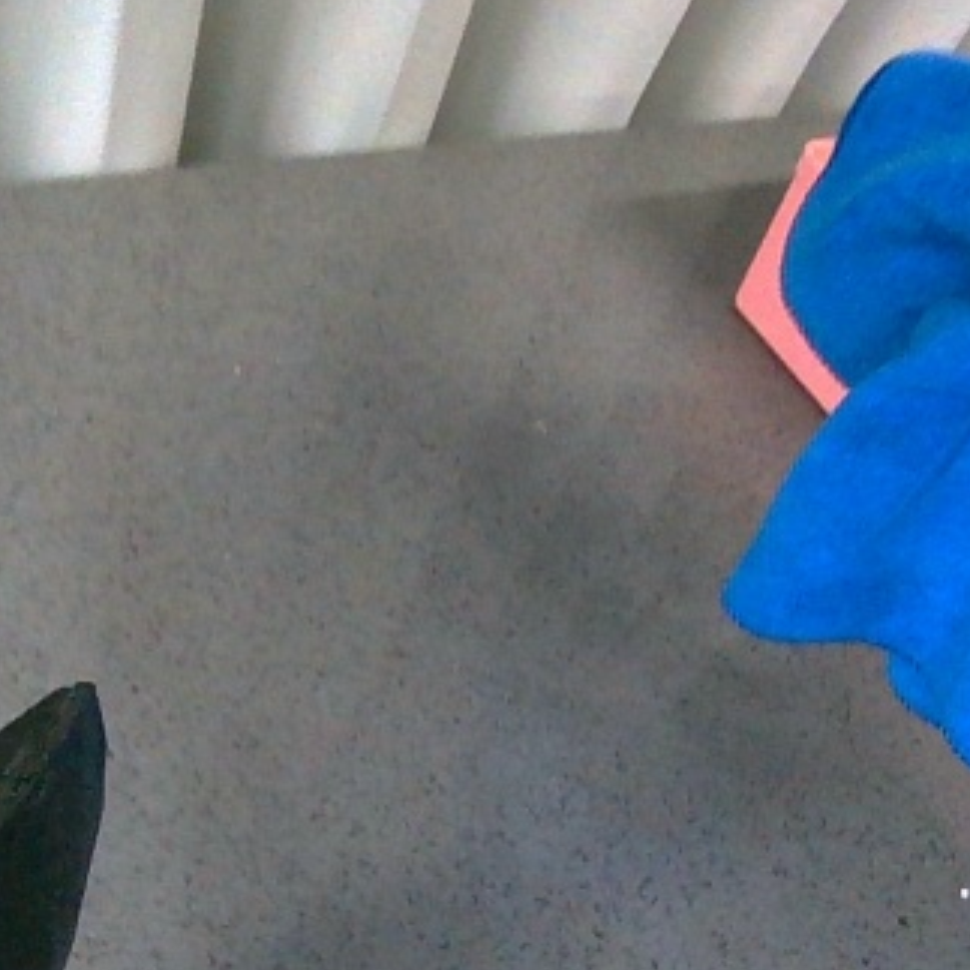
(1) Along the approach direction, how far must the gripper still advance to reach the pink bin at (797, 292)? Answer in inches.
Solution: approximately 8.4 inches
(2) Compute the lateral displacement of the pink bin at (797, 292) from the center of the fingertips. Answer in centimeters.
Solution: 7.5 centimeters to the right
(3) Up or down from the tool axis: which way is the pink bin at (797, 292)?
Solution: down
